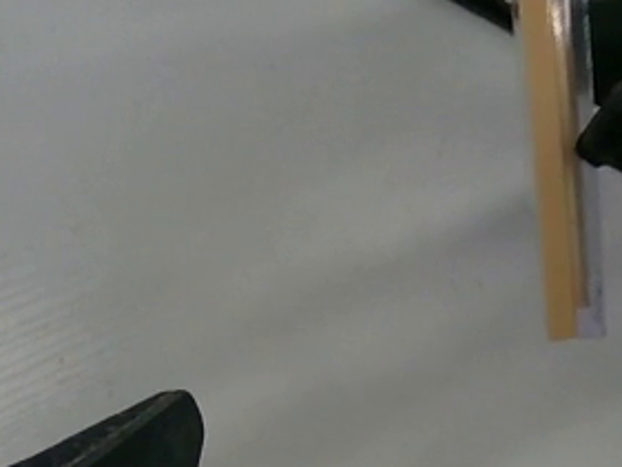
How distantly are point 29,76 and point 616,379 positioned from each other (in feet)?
1.013

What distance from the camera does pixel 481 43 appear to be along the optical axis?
1.502ft

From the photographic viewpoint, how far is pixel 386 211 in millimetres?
414

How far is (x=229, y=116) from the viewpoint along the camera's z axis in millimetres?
401

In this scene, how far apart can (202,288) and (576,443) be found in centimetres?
19.9

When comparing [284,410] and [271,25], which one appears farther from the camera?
[271,25]

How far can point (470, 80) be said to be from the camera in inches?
17.68

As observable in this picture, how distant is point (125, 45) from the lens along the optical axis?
15.50 inches

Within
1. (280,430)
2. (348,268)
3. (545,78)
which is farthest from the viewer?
(348,268)

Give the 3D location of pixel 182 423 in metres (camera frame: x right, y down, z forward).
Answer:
(-0.021, 0.032, 0.148)

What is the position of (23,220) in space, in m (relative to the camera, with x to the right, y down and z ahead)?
(-0.110, -0.004, 0.362)

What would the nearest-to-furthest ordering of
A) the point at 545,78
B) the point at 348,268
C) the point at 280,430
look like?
the point at 545,78 < the point at 280,430 < the point at 348,268

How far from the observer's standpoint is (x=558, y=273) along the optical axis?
15.1 cm

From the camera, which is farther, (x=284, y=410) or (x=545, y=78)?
(x=284, y=410)

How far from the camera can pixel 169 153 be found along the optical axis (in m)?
0.388

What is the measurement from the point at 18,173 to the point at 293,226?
11.2 centimetres

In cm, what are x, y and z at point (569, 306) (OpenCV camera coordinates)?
(4.6, 1.3, 15.0)

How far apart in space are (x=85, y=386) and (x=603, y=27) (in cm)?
24.4

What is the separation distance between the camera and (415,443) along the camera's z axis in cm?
38.8

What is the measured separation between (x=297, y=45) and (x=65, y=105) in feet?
0.357

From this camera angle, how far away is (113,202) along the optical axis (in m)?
0.375

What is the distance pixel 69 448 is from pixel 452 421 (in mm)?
300

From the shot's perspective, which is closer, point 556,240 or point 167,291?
point 556,240
